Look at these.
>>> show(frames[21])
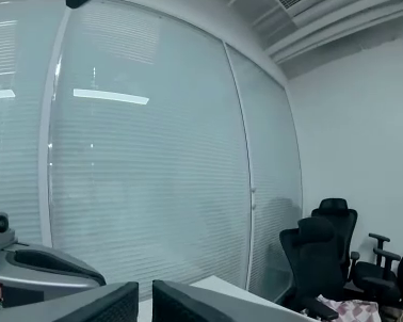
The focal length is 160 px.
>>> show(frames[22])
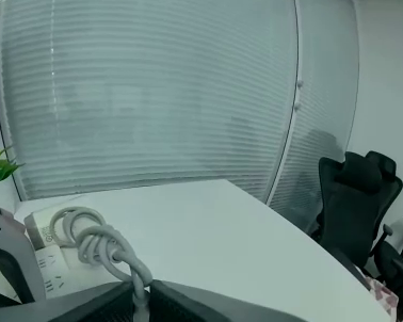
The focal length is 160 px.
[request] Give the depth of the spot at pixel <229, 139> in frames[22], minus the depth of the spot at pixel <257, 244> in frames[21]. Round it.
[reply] -42 cm
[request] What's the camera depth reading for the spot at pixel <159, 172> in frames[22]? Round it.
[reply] 52 cm
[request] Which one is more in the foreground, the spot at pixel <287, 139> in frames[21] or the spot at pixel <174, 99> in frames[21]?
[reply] The spot at pixel <174, 99> in frames[21]
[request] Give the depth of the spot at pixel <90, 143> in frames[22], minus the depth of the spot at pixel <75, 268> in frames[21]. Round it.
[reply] 30 cm
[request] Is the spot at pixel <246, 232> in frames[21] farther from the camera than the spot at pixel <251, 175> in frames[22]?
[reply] Yes
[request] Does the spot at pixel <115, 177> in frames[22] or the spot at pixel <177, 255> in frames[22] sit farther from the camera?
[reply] The spot at pixel <115, 177> in frames[22]
